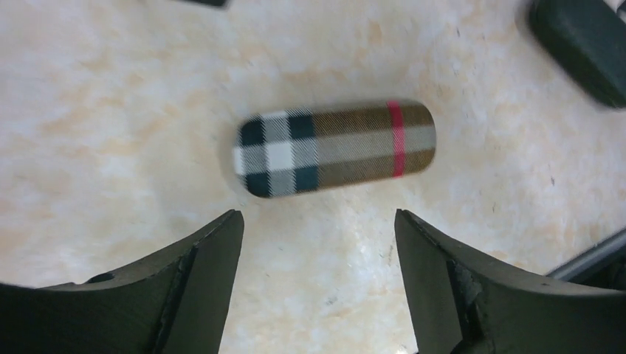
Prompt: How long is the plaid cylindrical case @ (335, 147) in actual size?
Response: 15.8 centimeters

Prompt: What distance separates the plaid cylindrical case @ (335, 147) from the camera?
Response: 22.5 centimeters

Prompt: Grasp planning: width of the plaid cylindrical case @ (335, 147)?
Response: 5.7 centimeters

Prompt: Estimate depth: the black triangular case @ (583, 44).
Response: 30.9 centimeters

